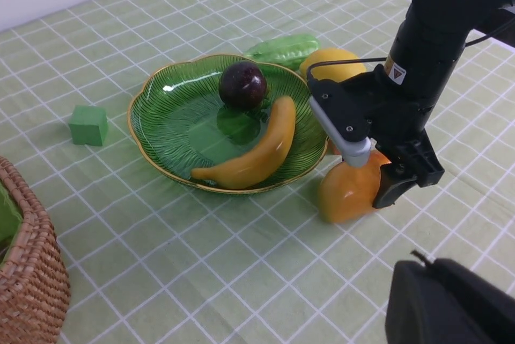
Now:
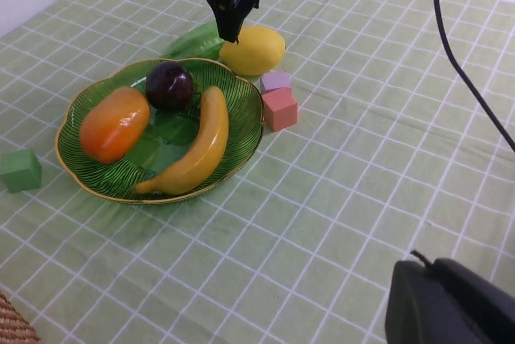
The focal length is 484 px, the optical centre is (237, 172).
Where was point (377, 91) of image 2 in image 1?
[445, 142]
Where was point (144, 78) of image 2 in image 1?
[223, 71]
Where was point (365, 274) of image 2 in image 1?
hidden
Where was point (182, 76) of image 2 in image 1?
[257, 78]
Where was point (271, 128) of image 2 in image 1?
[332, 150]
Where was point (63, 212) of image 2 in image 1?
[118, 175]
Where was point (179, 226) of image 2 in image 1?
[224, 218]
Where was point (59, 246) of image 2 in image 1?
[107, 205]
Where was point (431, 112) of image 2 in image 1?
[494, 178]
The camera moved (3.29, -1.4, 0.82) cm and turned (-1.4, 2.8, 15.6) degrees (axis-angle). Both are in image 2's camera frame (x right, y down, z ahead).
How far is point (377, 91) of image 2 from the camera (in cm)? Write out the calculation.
In image 1: (445, 142)
Lens distortion: small
With the camera's turn undone = (445, 142) rotated by (1.4, -2.8, -15.6) degrees = (401, 80)
Disparity in x = 401 - 377 = 24 px
Pixels from centre = 401 - 237 = 164 px
Depth = (focal length · move right - pixels from centre · move ahead) / disparity = (484 · 3.29 - 164 · 0.82) / 24 = (1592.36 - 134.48) / 24 = 1457.88 / 24 = 60.7 cm
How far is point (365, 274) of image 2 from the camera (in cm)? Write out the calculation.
In image 1: hidden, so can't triangulate
Estimated depth ≈ 44.7 cm
